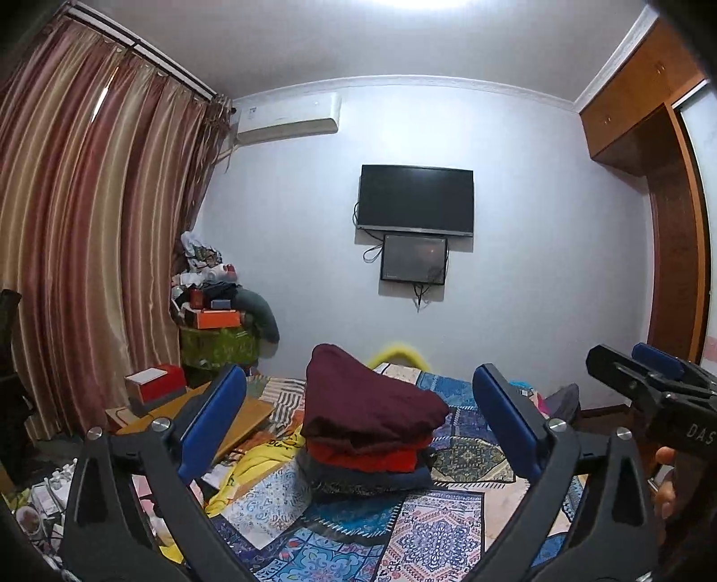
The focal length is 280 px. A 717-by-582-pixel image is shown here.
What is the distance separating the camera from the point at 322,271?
181.5 cm

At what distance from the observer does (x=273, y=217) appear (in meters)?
1.869

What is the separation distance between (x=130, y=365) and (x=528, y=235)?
2649mm

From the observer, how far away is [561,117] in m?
1.400

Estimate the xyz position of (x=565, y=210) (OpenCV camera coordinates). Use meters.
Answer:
(1.431, -0.547, 1.464)

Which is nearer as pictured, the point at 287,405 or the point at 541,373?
the point at 287,405

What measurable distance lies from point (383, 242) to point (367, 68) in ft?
4.441

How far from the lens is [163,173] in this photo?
141.6 centimetres

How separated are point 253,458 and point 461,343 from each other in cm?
145.7

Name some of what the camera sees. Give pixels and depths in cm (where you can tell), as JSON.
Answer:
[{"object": "patchwork blue bedspread", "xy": [429, 532]}, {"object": "yellow cloth", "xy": [242, 475], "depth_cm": 47.9}]

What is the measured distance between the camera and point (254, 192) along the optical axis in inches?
74.65

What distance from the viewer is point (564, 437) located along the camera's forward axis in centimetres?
6.2

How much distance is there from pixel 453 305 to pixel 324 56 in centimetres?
195.0

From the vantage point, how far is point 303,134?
1.807 metres

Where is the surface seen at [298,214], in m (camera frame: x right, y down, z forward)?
(-0.419, -0.521, 1.831)

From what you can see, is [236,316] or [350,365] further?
[236,316]

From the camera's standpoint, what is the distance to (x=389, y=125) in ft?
5.487

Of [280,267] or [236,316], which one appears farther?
[280,267]
